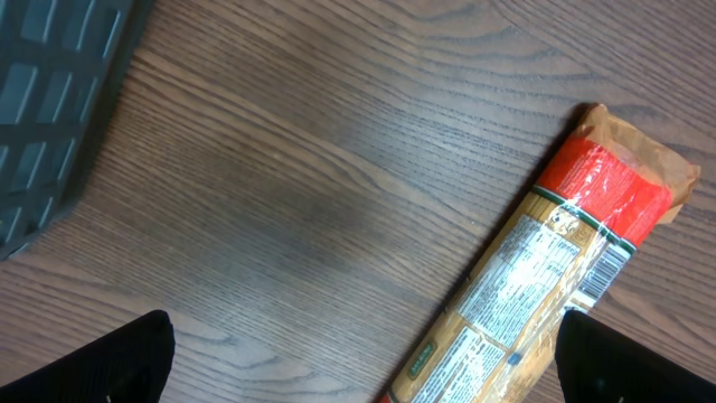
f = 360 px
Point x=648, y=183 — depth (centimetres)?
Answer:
23.1cm
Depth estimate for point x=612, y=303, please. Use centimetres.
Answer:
27.7cm
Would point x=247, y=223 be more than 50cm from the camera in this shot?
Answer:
no
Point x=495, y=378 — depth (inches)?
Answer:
9.7in
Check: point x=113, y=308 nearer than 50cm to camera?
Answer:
yes
